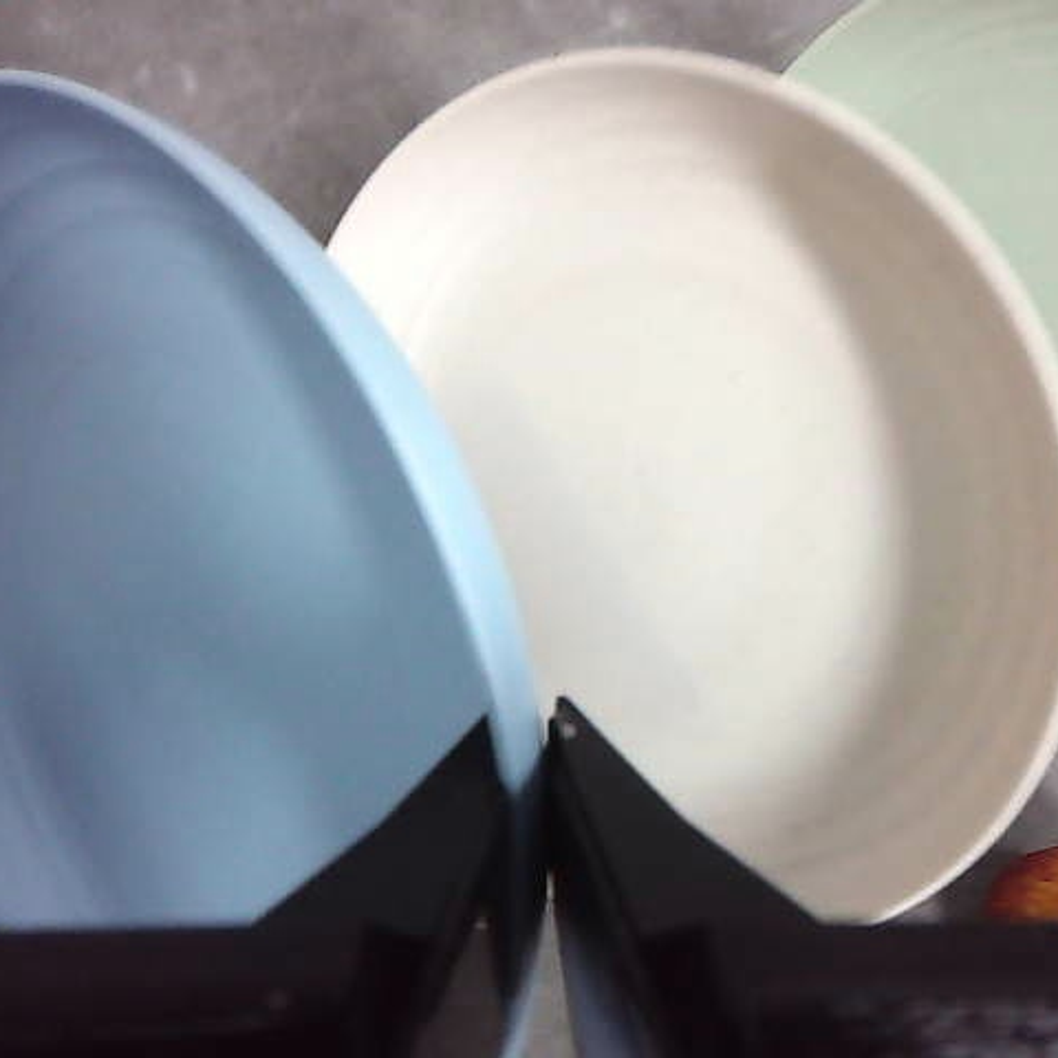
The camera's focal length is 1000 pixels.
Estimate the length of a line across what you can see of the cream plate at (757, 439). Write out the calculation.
Actual size: about 18.0 cm
Opposite edges: (571, 53), (969, 861)
Size in pixels = sqrt((969 - 571)^2 + (861 - 53)^2) = 901 px
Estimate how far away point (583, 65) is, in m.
0.207
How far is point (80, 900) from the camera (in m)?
0.216
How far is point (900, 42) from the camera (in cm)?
31.5
